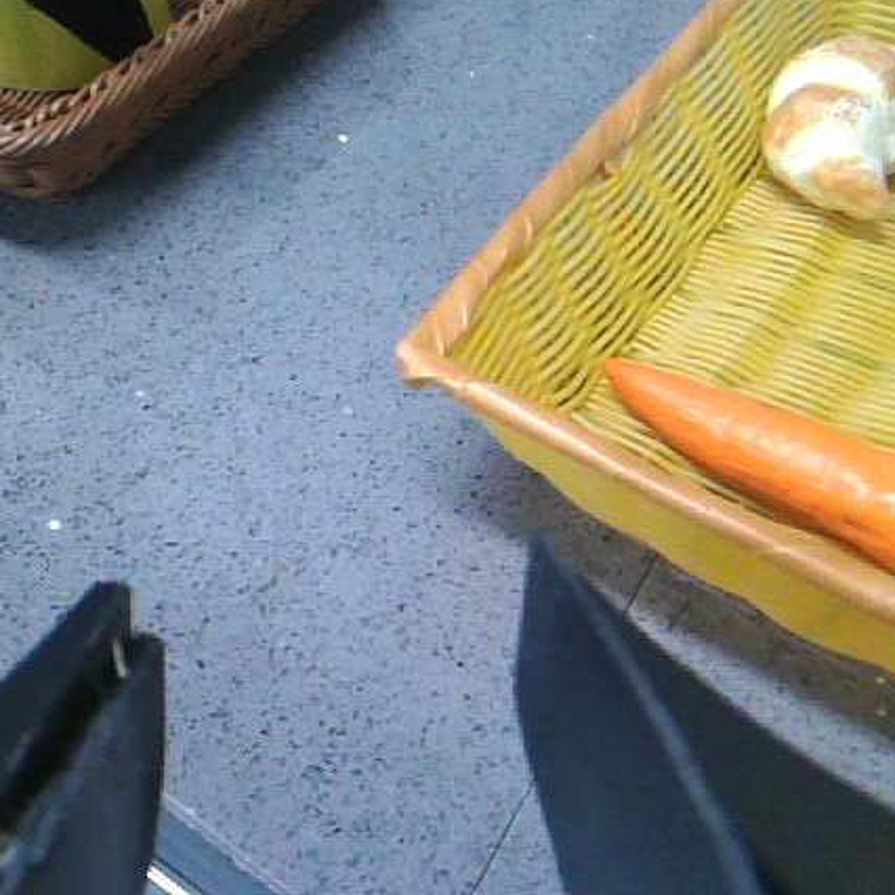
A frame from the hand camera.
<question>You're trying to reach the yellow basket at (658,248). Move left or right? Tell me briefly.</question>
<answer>The yellow basket at (658,248) lies to the gripper's right.</answer>
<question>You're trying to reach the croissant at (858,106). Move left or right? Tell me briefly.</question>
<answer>The croissant at (858,106) lies to the gripper's right.</answer>
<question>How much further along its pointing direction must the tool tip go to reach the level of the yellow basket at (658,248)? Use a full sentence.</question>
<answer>The yellow basket at (658,248) lies ahead of the gripper tips, along the gripper axis, by 29.9 cm.</answer>
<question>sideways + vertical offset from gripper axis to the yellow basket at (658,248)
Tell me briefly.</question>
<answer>You'd move 13.0 cm right and 2.9 cm down.</answer>
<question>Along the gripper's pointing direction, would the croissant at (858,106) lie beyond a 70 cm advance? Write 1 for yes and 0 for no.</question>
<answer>0</answer>
